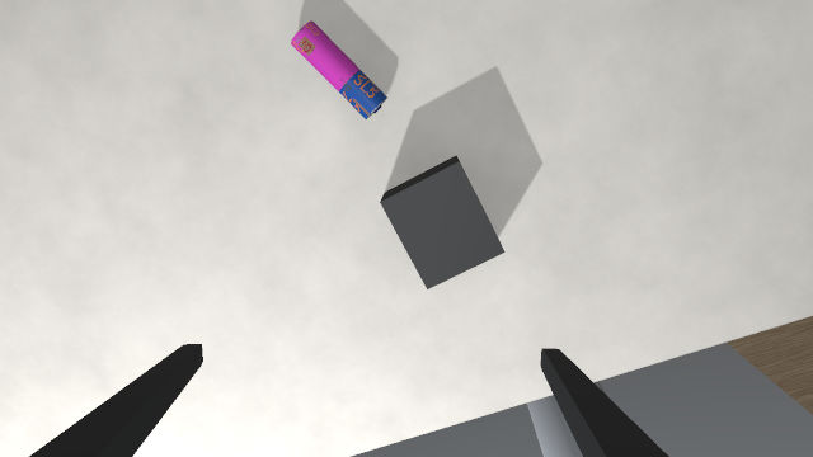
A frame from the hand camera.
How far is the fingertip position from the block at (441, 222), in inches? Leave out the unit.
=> 8
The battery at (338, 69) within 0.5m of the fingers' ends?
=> yes
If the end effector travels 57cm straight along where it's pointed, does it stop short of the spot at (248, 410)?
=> no
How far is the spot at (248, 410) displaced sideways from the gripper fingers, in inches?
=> left by 5
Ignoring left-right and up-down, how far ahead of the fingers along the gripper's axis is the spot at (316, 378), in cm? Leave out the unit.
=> 25
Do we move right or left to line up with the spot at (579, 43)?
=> right
